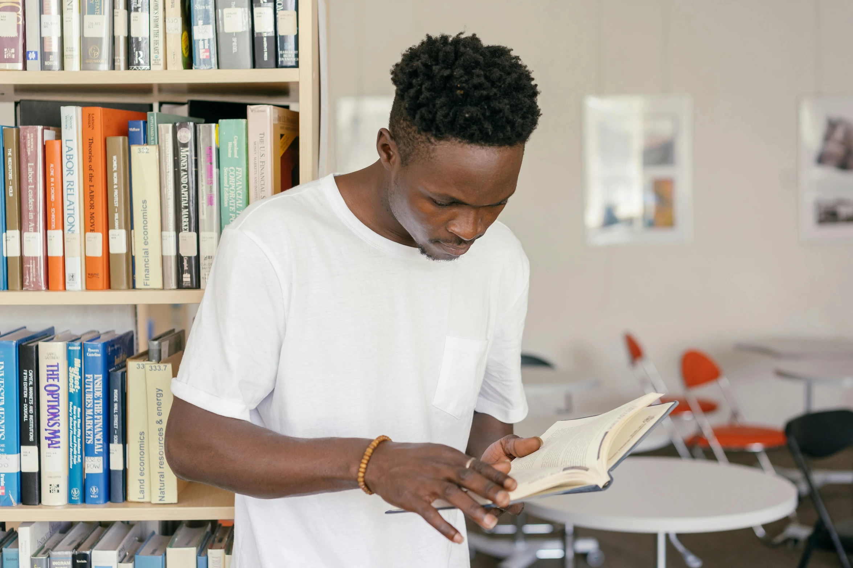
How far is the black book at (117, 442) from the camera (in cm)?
142.6
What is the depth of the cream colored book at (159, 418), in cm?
141.4
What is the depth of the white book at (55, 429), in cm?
141.1
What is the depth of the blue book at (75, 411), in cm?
141.8
